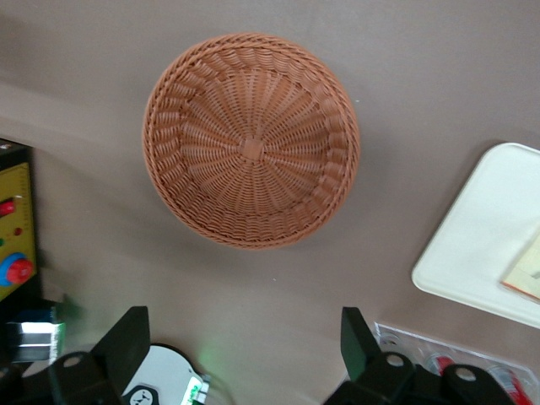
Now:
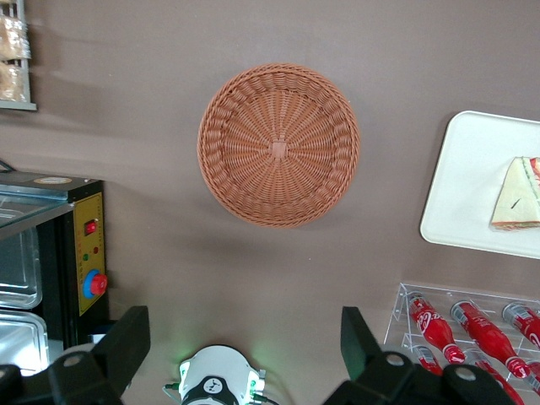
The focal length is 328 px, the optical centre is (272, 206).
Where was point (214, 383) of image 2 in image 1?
[144, 396]
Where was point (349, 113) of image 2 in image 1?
[351, 123]
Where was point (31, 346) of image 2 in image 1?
out of view
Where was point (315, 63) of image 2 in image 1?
[321, 39]
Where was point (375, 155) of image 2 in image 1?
[376, 177]
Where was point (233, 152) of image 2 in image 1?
[193, 142]
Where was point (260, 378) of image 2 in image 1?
[203, 382]
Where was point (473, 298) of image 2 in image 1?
[455, 353]
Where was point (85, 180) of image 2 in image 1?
[4, 145]
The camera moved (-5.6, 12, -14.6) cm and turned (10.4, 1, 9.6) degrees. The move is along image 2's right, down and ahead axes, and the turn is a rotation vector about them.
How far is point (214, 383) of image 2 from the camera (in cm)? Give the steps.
Same point in image 1: (144, 396)
Lens distortion: small
Corrected for the turn = (144, 396) rotated by (-10.4, -1, -9.6) degrees = (162, 511)
Parallax in y = 511 - 383 = 128 px
Pixels from centre = 511 - 206 = 305 px
Depth = (focal length × move down - pixels from centre × move ahead) / parallax = (328 × 12 - 305 × (-14.6)) / 128 = (3936 - (-4453)) / 128 = 8389 / 128 = 65.5 cm
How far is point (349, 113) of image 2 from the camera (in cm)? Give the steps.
Same point in image 1: (351, 123)
Lens distortion: small
Corrected for the turn = (351, 123) rotated by (-10.4, -1, -9.6) degrees = (333, 173)
Parallax in y = 173 - 113 = 60 px
Pixels from centre = 173 - 206 = -33 px
Depth = (focal length × move down - pixels from centre × move ahead) / parallax = (328 × 12 - (-33) × (-14.6)) / 60 = (3936 - 481.8) / 60 = 3454.2 / 60 = 57.6 cm
